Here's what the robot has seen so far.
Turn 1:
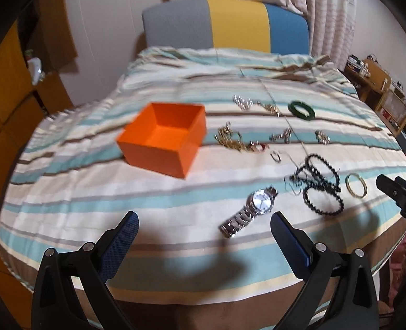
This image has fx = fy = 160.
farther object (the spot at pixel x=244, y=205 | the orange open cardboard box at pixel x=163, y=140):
orange open cardboard box at pixel x=163, y=140
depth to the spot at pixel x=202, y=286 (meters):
0.14
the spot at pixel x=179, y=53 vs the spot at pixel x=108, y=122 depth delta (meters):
0.40
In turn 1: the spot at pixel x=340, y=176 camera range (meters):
0.22
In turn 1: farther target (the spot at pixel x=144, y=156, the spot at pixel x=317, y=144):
spot at pixel x=317, y=144
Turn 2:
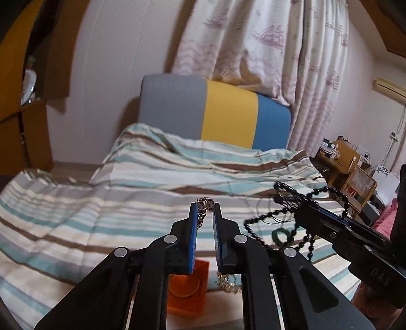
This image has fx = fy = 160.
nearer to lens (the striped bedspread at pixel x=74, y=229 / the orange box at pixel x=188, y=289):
orange box
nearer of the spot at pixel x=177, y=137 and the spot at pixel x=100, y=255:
spot at pixel x=100, y=255
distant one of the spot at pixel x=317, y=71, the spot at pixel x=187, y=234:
spot at pixel x=317, y=71
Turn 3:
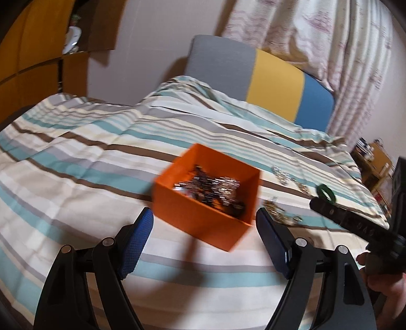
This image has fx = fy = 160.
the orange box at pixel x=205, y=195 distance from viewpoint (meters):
0.20
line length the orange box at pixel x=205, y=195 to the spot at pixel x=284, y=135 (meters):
0.90
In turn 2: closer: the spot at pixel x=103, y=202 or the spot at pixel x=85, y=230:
spot at pixel x=85, y=230
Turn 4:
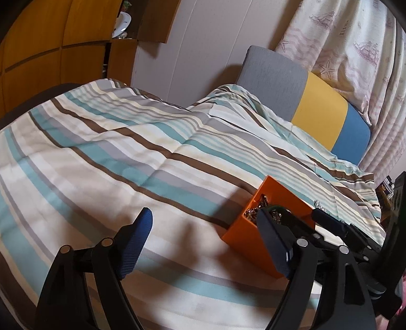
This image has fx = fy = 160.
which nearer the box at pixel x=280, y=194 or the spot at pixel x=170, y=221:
spot at pixel x=170, y=221
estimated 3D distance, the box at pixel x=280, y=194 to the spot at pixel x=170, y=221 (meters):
0.16
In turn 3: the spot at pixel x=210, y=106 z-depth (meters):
0.62
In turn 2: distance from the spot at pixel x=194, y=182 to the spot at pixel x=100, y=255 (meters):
0.39
